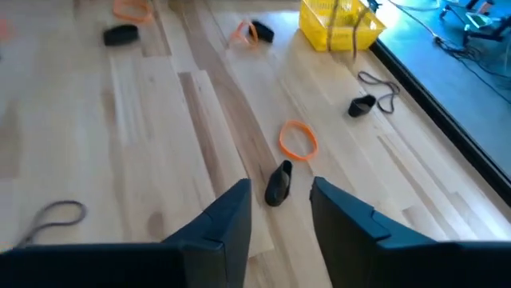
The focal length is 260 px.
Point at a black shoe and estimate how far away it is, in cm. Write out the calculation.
Position in the image: (279, 183)
Endpoints: (272, 205), (287, 160)
Span in the image = sqrt((287 - 272)^2 + (205 - 160)^2) = 47 px
Real span: about 5.7 cm
Depth = focal length * real span / span in the image = 260 * 5.7 / 47 = 31.5 cm
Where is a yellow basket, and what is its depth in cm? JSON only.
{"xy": [341, 36], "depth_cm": 48.1}
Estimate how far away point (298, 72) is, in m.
0.452
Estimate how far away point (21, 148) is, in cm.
27.3
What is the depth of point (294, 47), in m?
0.494
